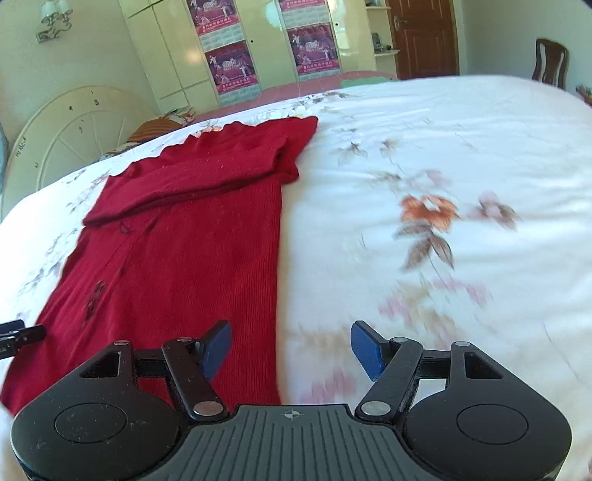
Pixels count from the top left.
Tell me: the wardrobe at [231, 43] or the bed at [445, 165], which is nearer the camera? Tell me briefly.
The closer one is the bed.
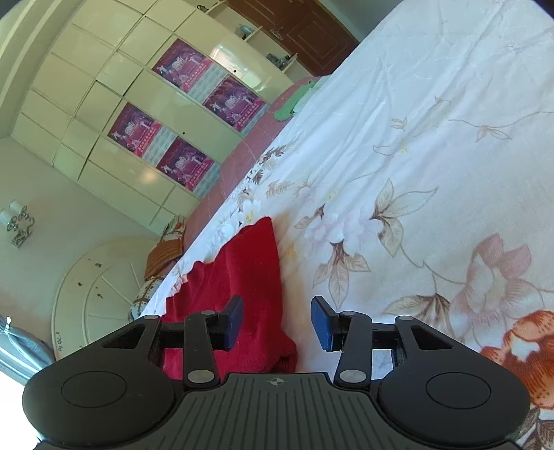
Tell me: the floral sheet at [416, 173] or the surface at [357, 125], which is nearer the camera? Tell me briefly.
The closer one is the floral sheet at [416, 173].
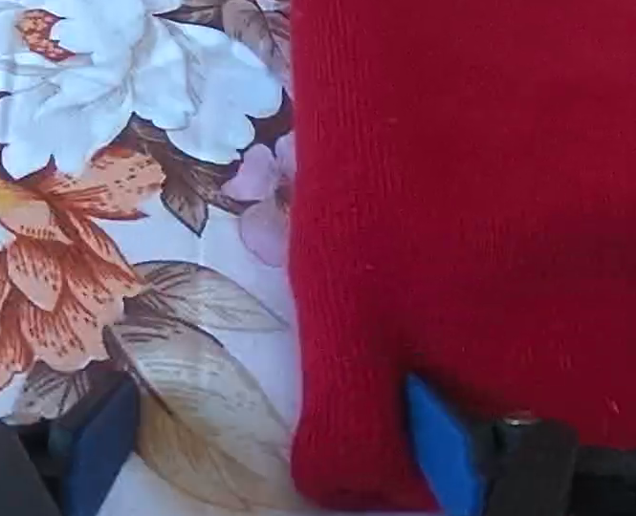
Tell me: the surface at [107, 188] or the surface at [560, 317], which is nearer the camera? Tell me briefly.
The closer one is the surface at [560, 317].
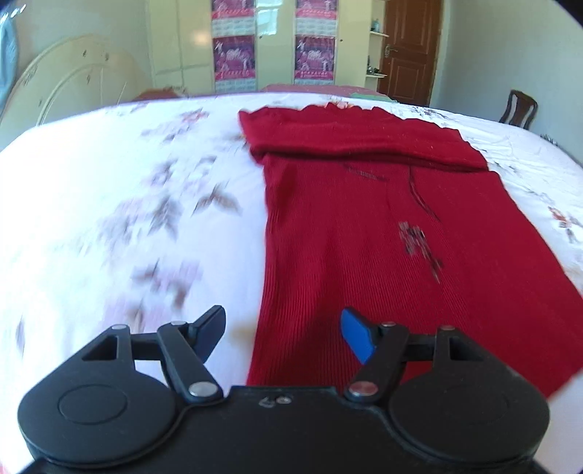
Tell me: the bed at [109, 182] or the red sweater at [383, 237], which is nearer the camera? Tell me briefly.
The closer one is the red sweater.
